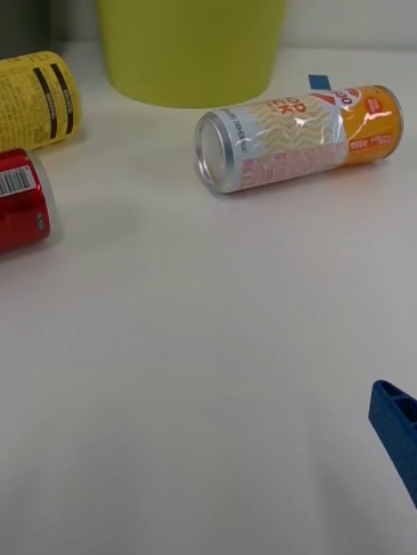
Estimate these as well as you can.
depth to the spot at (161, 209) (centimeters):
32.7
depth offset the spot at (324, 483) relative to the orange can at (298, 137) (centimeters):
-12.4
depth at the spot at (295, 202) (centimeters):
33.9
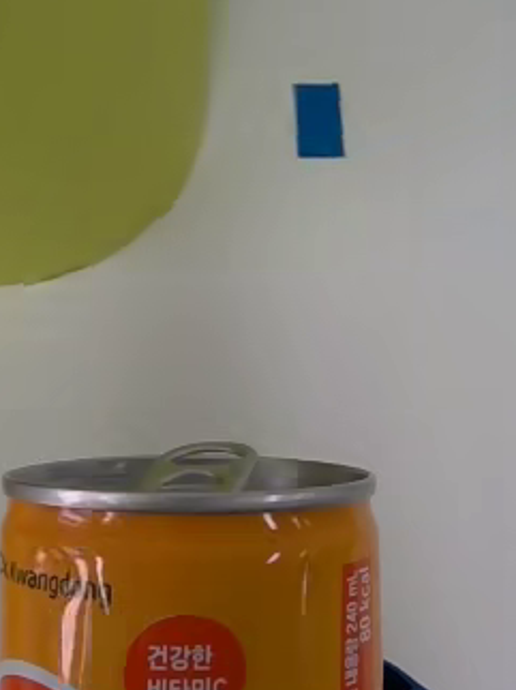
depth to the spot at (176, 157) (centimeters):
30.1
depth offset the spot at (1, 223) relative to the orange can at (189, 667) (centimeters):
17.9
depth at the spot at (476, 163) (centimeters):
33.7
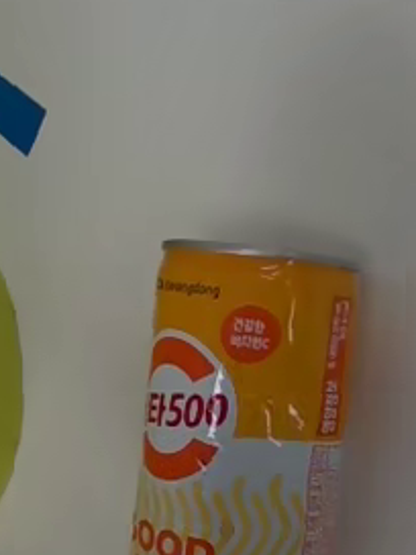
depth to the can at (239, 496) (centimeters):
18.4
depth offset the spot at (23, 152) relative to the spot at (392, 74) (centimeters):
8.6
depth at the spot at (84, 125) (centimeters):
29.0
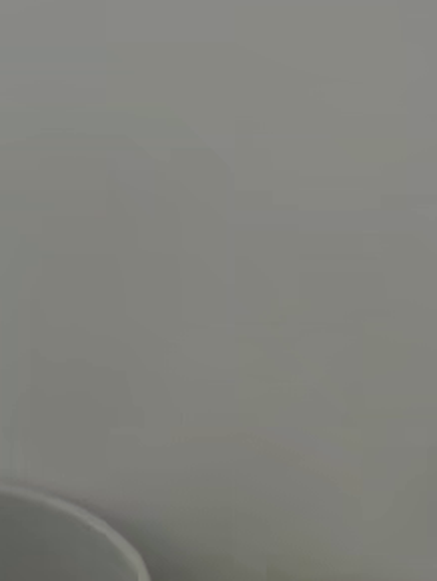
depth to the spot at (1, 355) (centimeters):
39.3
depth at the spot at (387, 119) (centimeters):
31.0
